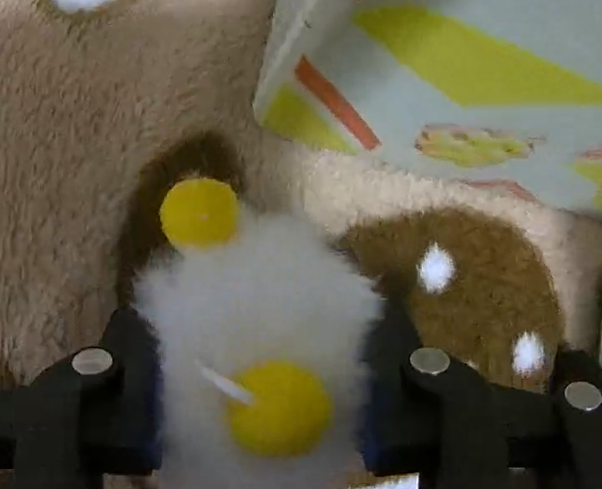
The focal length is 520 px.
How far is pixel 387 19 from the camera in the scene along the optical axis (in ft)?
0.235

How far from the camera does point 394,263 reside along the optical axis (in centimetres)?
14.1

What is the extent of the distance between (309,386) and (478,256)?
0.281 feet

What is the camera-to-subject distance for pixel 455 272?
146 mm

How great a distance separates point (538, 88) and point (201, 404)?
0.079 meters

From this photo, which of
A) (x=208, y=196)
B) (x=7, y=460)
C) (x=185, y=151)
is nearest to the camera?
(x=7, y=460)

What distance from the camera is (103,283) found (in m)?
0.117

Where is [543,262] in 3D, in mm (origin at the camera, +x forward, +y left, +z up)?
(154, -78, -9)

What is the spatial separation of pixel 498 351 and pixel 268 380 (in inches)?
3.67

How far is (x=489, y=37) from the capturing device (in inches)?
2.77

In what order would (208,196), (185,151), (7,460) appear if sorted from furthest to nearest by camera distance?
(185,151), (208,196), (7,460)

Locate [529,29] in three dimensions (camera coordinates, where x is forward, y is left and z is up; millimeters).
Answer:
(66, -35, 30)

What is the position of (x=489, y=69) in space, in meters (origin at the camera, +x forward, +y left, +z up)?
(0.080, -0.033, 0.028)

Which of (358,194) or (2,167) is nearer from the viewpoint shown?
(2,167)

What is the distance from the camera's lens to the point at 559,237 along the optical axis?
15.7cm

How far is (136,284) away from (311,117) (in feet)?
0.189

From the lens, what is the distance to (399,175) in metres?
0.143

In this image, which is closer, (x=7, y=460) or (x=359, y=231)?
(x=7, y=460)

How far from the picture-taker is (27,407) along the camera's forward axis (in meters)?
0.067

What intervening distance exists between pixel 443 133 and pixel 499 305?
0.216 ft

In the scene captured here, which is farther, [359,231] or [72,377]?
[359,231]

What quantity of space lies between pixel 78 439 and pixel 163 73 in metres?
0.097

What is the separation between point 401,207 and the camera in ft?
0.467
